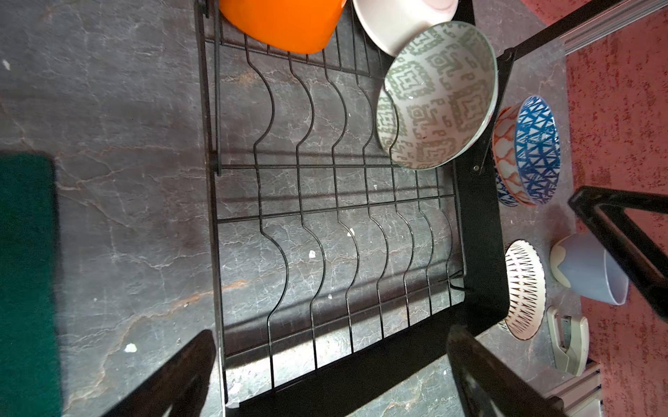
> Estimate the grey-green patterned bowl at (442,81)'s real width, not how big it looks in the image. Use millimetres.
112 millimetres or so.
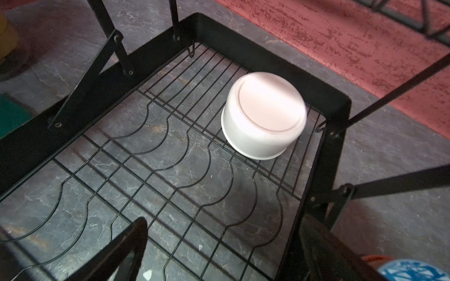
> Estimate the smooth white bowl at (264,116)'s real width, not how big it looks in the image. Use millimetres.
109 millimetres or so.
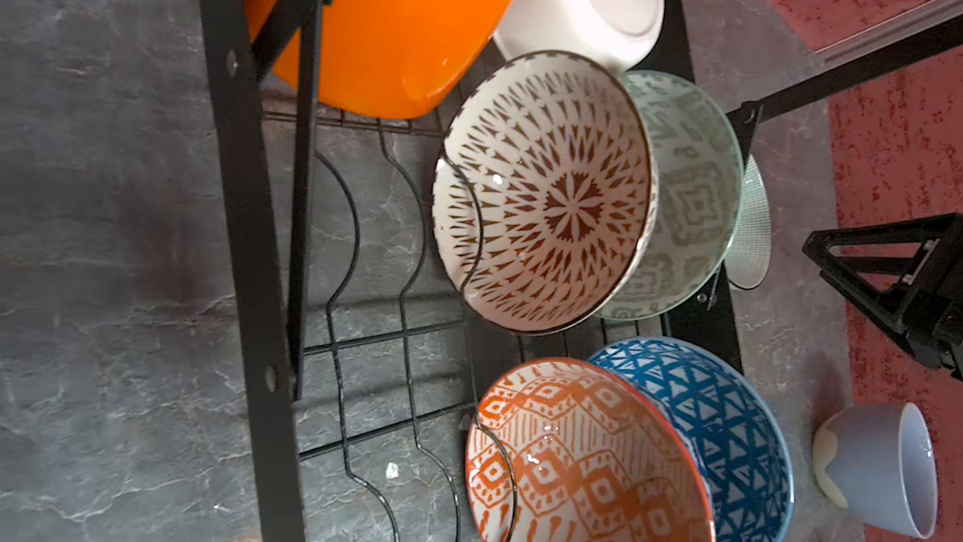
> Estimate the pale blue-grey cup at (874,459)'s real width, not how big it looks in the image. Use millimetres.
127 millimetres or so.
